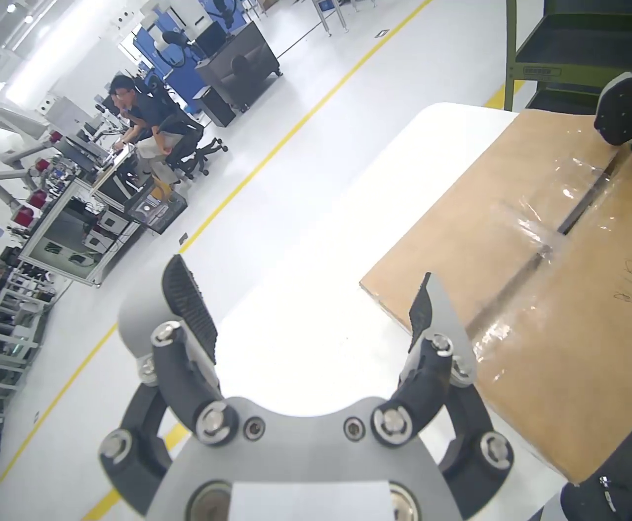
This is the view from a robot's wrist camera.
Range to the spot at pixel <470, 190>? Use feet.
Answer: 0.9 feet.
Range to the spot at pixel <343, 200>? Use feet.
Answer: 1.9 feet.
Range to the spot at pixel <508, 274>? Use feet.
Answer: 0.7 feet.
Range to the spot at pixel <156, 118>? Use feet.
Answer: 7.8 feet.
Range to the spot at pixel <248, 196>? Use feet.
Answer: 6.8 feet.
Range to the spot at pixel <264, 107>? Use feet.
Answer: 9.4 feet.
